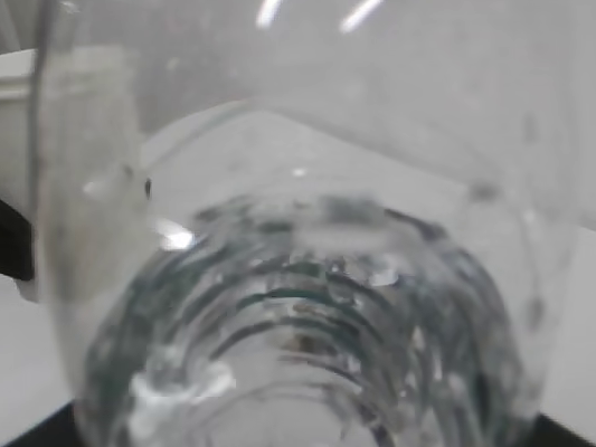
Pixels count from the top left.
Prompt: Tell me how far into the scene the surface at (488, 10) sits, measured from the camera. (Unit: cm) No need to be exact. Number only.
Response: 49

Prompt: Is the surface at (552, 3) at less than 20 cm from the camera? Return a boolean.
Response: False

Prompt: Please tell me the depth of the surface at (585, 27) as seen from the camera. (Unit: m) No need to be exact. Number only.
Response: 0.46

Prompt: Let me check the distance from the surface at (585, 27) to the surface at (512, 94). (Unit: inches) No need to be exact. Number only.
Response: 3

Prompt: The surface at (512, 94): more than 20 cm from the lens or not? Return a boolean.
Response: True

